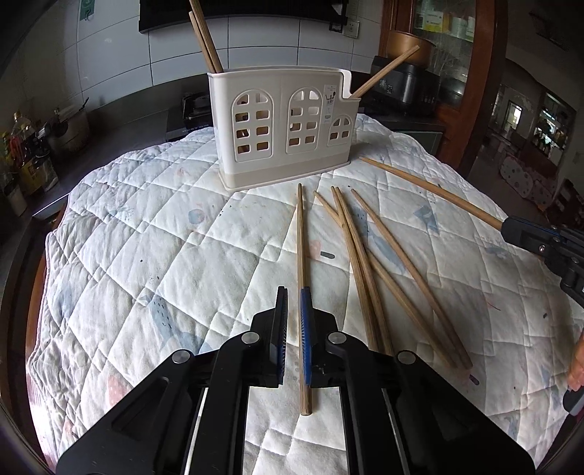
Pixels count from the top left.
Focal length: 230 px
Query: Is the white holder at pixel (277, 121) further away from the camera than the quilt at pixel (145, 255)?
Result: Yes
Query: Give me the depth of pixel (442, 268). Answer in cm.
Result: 20.0 cm
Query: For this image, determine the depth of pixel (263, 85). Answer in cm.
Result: 19.0 cm
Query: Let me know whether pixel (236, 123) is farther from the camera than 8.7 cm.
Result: Yes
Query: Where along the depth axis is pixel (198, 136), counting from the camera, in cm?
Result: 39.5 cm
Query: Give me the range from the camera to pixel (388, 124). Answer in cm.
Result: 66.0 cm
